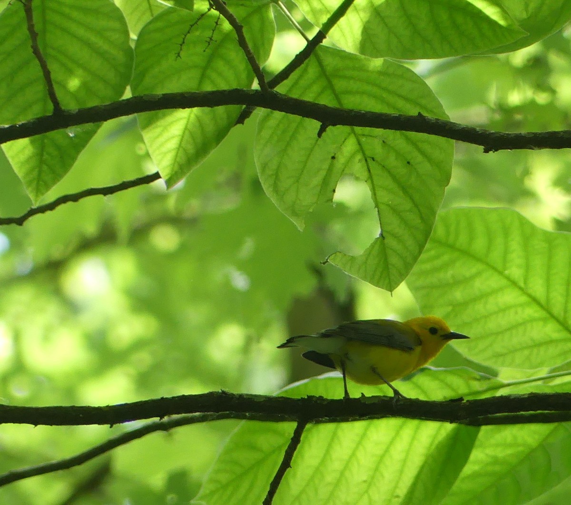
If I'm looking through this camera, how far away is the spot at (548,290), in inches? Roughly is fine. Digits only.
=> 24
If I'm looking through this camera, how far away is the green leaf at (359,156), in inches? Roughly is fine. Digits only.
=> 24
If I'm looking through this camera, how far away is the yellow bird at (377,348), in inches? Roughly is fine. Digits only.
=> 31
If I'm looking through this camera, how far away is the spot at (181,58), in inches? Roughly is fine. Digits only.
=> 23
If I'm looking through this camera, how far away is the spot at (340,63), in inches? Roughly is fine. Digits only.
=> 23
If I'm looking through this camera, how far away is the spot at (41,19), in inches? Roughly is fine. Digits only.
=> 22
